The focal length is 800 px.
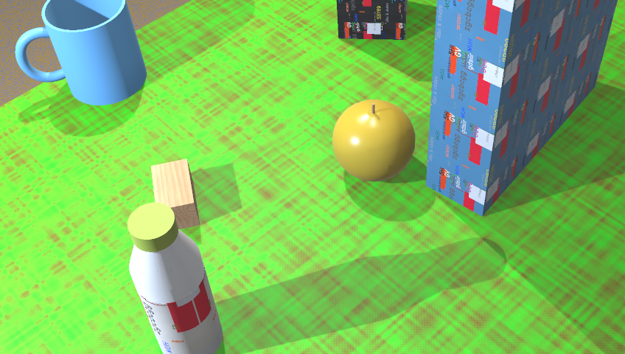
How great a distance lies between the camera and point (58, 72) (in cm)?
79.3

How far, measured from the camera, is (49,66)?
203.0cm

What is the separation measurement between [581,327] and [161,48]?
19.92 inches

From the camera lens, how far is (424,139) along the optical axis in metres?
0.736

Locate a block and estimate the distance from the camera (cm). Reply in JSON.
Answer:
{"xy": [176, 191], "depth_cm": 67.3}

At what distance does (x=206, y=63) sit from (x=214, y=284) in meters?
0.275

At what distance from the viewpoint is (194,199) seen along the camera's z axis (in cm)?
67.7

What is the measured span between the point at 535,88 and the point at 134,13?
170.2 cm

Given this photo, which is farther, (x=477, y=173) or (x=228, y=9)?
(x=228, y=9)

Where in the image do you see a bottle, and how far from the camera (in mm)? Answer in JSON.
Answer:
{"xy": [172, 283], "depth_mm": 522}

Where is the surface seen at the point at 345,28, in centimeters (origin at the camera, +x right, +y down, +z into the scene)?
(3.4, -15.4, 82.9)

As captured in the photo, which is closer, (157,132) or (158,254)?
(158,254)

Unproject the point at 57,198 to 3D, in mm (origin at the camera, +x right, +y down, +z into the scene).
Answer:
(-228, 19, 717)

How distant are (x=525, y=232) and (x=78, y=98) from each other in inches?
17.72

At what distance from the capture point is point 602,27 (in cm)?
69.3

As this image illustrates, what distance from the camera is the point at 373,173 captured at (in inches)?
26.47

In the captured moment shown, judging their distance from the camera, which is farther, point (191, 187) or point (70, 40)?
point (70, 40)

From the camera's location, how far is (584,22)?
2.115 feet

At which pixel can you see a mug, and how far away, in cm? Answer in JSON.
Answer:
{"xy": [91, 52], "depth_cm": 74.7}

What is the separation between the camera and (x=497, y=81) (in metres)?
0.562
